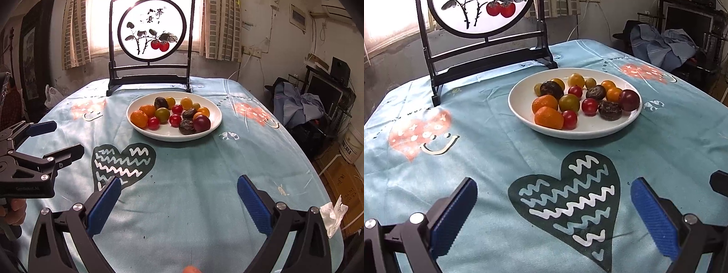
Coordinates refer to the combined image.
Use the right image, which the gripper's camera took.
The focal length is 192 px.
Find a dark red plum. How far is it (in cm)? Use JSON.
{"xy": [631, 100], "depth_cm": 31.2}
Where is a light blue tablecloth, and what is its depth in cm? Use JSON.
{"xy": [490, 151], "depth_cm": 28.9}
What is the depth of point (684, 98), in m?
0.383
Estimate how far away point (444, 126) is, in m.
0.343
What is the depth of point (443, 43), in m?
0.906
